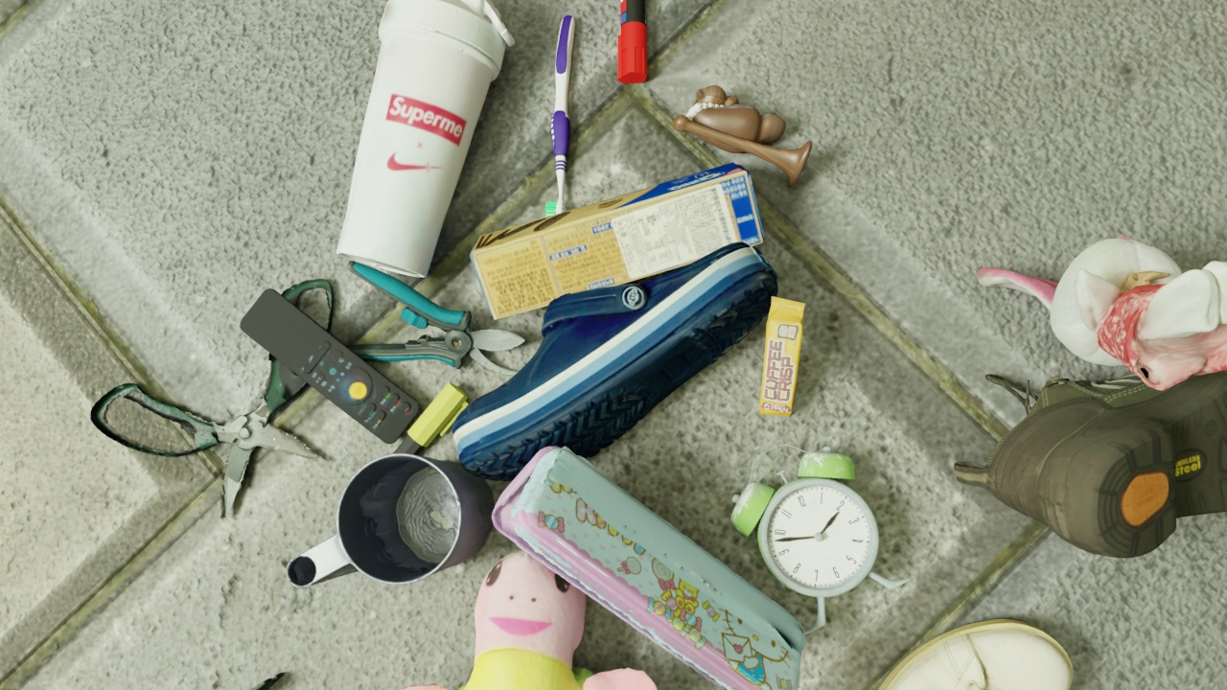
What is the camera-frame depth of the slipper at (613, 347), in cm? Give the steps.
Edges: (463, 466), (746, 243)
True span parallel to the image plane ~ 25.5 cm
Apparent span = sqrt((746 - 463)**2 + (466 - 243)**2) = 360 px
Focal length ~ 880 px
Depth = focal length * true span / apparent span = 880 * 25.5 / 360 = 62.3 cm
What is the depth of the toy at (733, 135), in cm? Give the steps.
Edges: (692, 105), (806, 161)
True span parallel to the image plane ~ 9.5 cm
Apparent span = sqrt((806 - 692)**2 + (161 - 105)**2) = 127 px
Depth = focal length * true span / apparent span = 880 * 9.5 / 127 = 65.8 cm
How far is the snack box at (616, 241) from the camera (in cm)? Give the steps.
Edges: (478, 280), (755, 200)
True span parallel to the image plane ~ 21.2 cm
Apparent span = sqrt((755 - 478)**2 + (280 - 200)**2) = 288 px
Depth = focal length * true span / apparent span = 880 * 21.2 / 288 = 64.8 cm
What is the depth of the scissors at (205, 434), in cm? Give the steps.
Edges: (94, 425), (334, 288)
True span parallel to the image plane ~ 21.8 cm
Apparent span = sqrt((334 - 94)**2 + (425 - 288)**2) = 276 px
Depth = focal length * true span / apparent span = 880 * 21.8 / 276 = 69.5 cm
